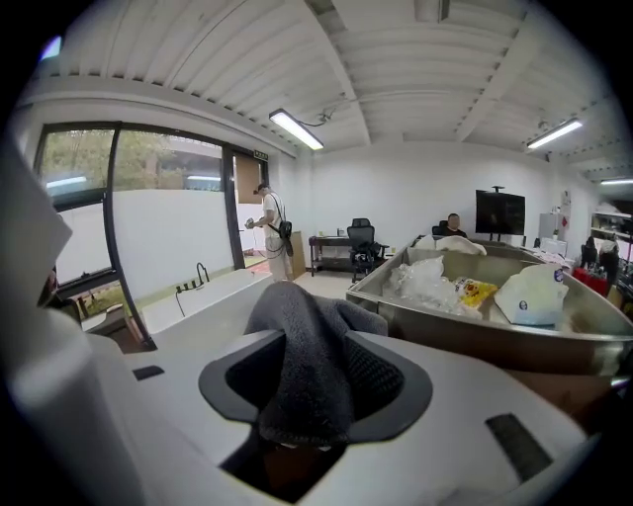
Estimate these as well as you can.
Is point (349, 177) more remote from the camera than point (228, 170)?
Yes
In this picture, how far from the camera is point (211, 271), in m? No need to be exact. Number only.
2.0
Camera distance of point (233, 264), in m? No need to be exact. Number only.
2.4
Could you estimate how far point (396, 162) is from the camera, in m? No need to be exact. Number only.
2.5
